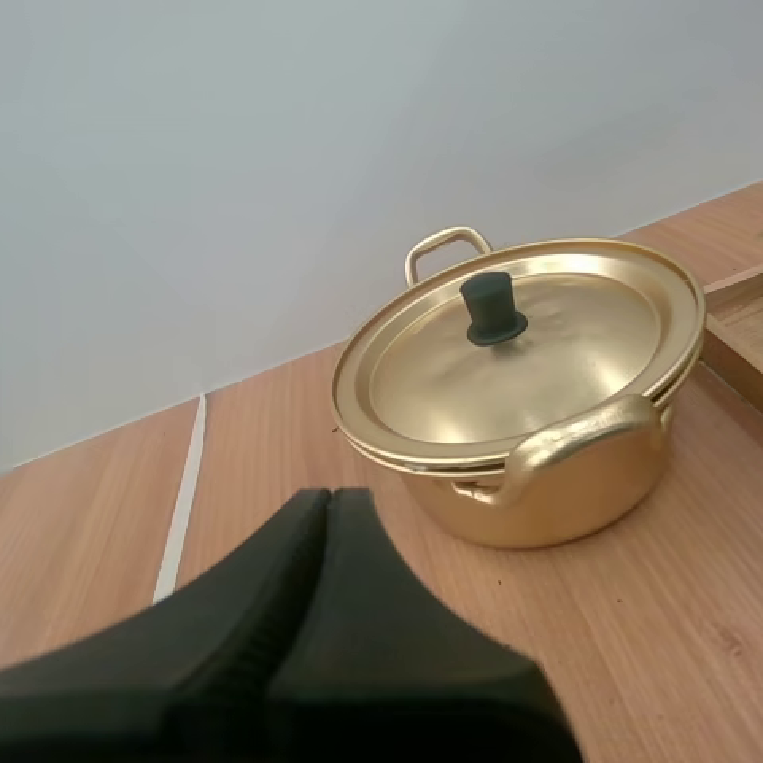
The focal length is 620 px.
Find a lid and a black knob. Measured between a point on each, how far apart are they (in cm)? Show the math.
Lid: pixel (469, 364), depth ≈ 27.0 cm
Black knob: pixel (487, 293), depth ≈ 26.5 cm
Offset across the image ≈ 3.1 cm
Depth offset = 27.0 − 26.5 = 0.5 cm
Straight-line distance = √(offset across the image² + depth offset²) = √(3.1² + 0.5²) = 3.1 cm
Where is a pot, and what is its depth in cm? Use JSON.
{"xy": [515, 382], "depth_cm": 25.1}
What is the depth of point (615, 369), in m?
0.240
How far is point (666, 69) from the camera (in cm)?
43.2
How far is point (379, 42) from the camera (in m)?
0.395
